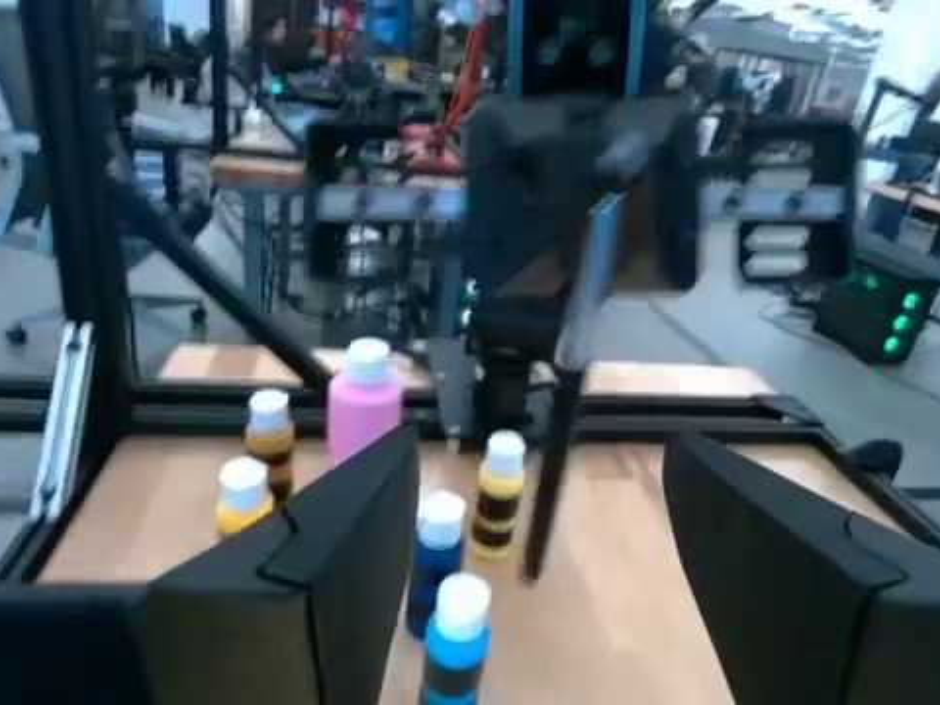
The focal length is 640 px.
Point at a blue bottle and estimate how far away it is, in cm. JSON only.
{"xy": [459, 635], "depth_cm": 32.3}
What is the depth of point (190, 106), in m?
2.03
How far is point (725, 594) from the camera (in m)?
0.08
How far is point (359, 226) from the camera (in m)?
0.22
